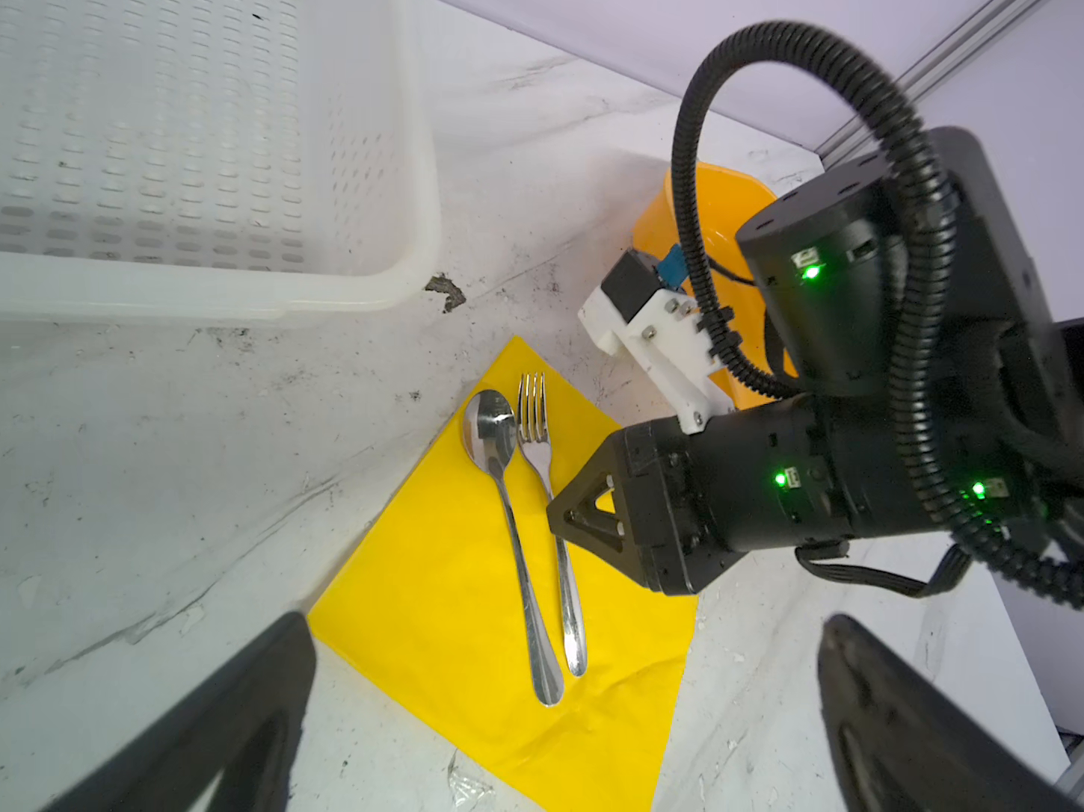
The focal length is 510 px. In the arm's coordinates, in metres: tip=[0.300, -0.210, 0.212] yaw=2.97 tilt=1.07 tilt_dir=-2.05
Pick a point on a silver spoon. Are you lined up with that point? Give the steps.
Silver spoon: pixel (488, 424)
Spot straight below the gripper: (370, 661)
Gap right in the image ≈ 0.044 m
Gap up in the image ≈ 0.114 m
Image right, in the arm's axes = (cos(yaw), sin(yaw)) = (cos(2.97), sin(2.97)) = (-0.985, 0.171)
Image up, in the arm's axes = (-sin(yaw), cos(yaw)) = (-0.171, -0.985)
Move = gap right * image right + gap up * image up = 0.044 * (-0.985, 0.171) + 0.114 * (-0.171, -0.985) = (-0.063, -0.105) m
Goal = tip + move = (0.300, -0.210) + (-0.063, -0.105) = (0.237, -0.315) m
Distance to move = sqrt((-0.063)^2 + (-0.105)^2) = 0.122 m
Lined up (within 0.02 m)? 0.122 >= 0.02, so no
